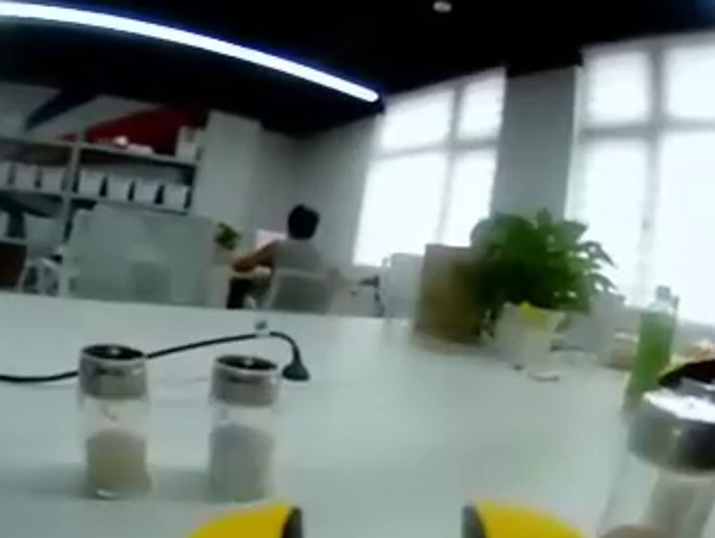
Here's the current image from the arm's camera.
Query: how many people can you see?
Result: just one
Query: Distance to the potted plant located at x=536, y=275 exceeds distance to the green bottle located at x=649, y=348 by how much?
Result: 38 cm
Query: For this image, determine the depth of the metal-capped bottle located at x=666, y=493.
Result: 15 cm
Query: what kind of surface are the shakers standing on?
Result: a white tabletop
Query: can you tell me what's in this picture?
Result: a blurry view across a white table with glass shakers, a black cable, a leafy potted plant and a green bottle on it, with someone sitting in the background near big windows.
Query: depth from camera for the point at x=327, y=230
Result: 503 cm
